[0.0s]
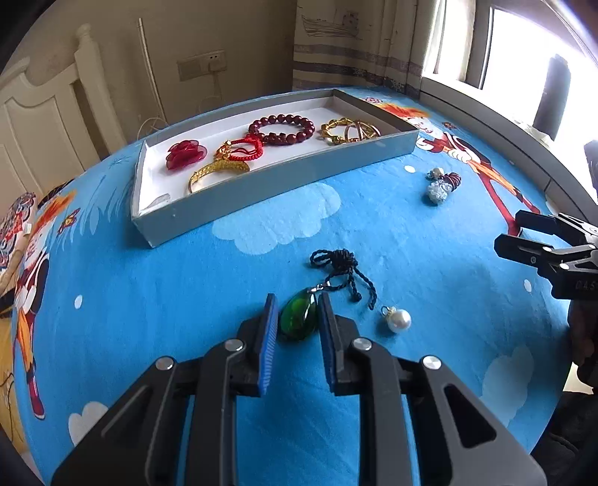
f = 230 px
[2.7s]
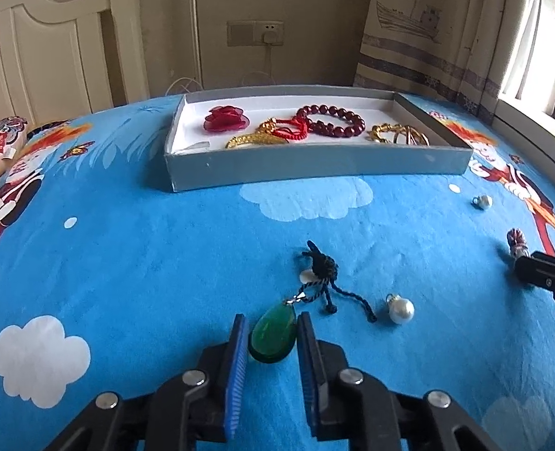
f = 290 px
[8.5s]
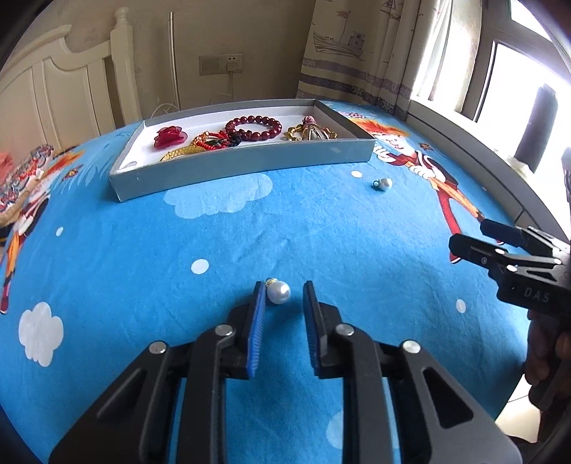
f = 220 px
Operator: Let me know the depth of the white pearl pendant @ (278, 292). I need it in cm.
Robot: Around 12.1 centimeters
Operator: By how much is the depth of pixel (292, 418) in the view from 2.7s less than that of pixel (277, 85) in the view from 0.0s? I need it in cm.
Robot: 65.7 centimeters
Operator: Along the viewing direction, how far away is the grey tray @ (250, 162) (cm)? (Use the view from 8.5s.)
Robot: Around 20.0 centimeters
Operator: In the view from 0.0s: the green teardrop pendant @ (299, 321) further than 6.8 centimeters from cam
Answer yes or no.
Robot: Yes
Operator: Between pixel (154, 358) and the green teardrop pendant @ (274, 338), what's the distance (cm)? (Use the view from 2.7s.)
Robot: Around 6.1 centimeters
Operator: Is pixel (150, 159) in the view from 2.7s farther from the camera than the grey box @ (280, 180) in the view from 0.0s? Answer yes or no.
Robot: Yes
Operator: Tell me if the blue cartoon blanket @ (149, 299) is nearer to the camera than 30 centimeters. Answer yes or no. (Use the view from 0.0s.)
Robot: Yes
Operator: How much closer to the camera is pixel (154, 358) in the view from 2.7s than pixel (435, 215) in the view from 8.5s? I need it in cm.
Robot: 7.4 centimeters
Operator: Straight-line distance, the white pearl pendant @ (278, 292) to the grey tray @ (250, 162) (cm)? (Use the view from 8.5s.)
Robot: Around 13.1 centimeters
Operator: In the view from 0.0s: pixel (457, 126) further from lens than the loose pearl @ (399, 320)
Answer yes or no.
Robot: Yes
